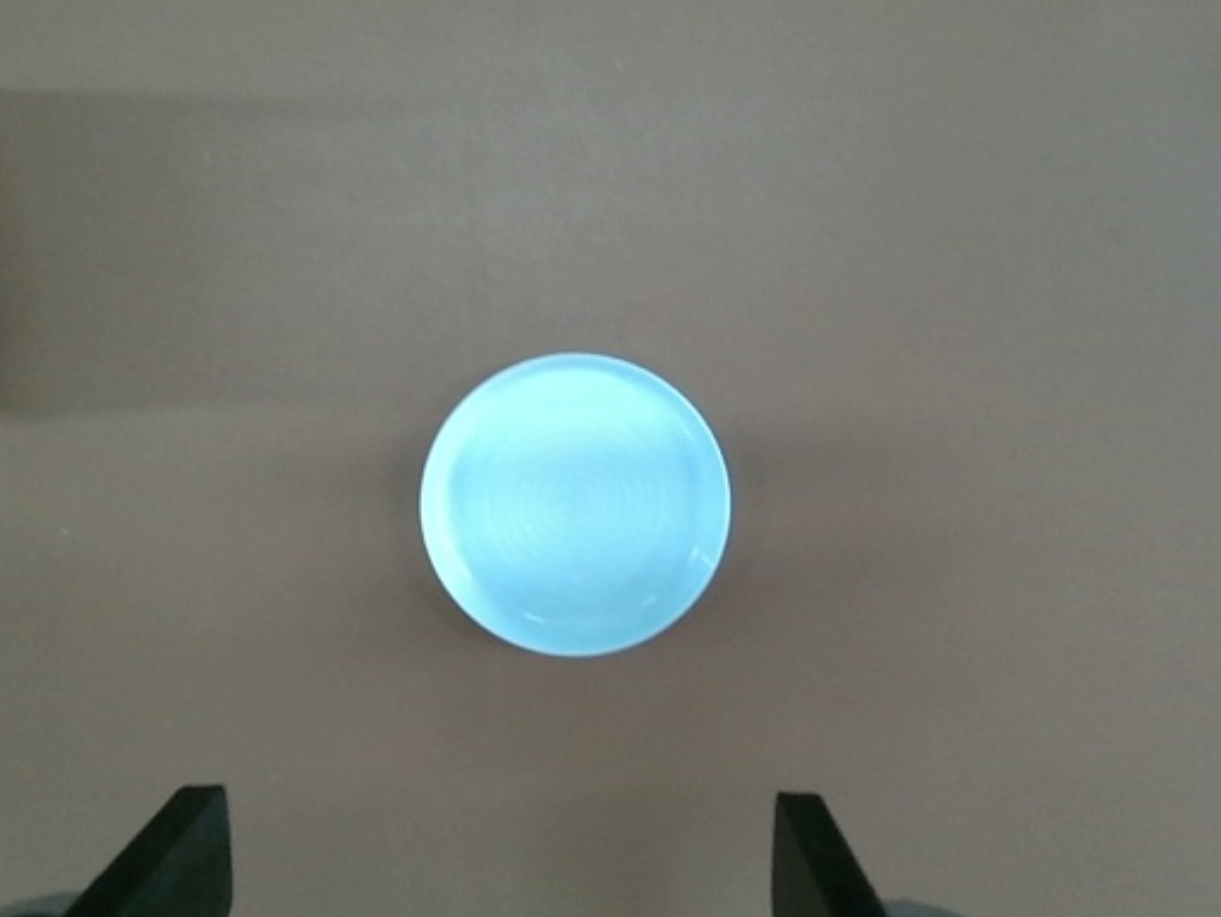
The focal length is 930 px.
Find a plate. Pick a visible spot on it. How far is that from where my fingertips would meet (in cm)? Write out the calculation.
Where the fingertips would meet: at (512, 815), depth ~ 16.4 cm
Plate: at (575, 496), depth ~ 56.8 cm
Ahead = object depth - fingertip depth = 56.8 - 16.4 = 40.4 cm
Right of the fingertips ~ 1.2 cm
Down from the fingertips ~ -4.8 cm
Total distance = sqrt(ahead**2 + right**2 + down**2) = sqrt(40.4**2 + 1.2**2 + (-4.8)**2) = 40.7 cm
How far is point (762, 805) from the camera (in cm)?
61.7
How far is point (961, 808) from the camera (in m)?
0.62
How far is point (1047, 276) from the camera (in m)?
0.54
